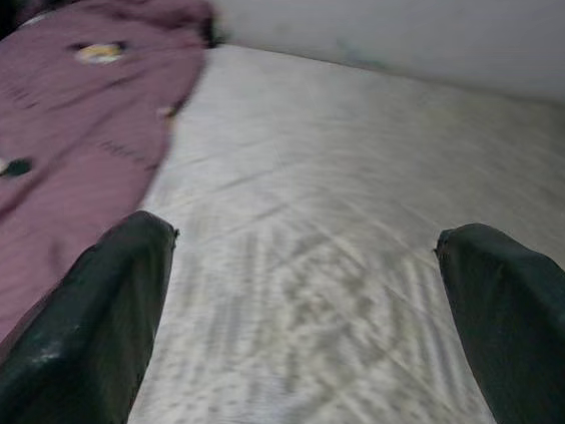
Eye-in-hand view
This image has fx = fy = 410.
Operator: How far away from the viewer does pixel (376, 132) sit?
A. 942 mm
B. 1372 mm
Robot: A.
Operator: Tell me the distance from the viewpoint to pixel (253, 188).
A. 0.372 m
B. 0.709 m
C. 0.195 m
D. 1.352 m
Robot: B.
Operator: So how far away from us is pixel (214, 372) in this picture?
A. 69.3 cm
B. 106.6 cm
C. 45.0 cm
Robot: C.
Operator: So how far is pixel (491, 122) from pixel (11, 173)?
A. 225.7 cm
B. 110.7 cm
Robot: B.
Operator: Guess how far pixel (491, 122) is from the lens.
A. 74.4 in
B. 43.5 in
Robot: B.
